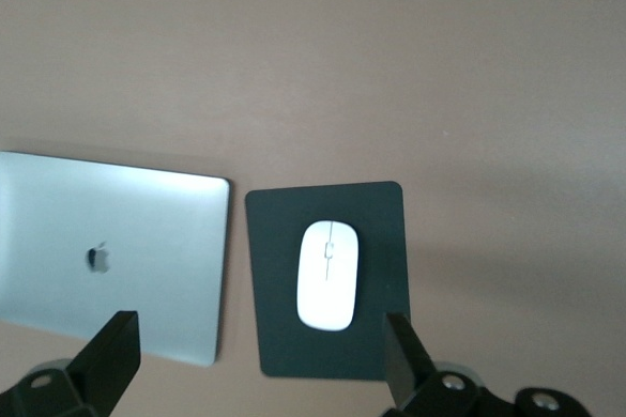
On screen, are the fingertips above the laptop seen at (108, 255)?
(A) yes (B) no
B
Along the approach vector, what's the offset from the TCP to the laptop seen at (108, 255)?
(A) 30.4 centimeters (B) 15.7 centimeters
A
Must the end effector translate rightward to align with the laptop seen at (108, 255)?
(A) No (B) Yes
A
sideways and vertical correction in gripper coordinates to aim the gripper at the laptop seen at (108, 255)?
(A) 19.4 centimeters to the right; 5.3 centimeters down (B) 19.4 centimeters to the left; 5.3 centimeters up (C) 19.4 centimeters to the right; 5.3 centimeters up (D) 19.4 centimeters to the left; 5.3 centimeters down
D
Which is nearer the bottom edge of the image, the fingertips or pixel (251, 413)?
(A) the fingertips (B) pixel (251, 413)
B
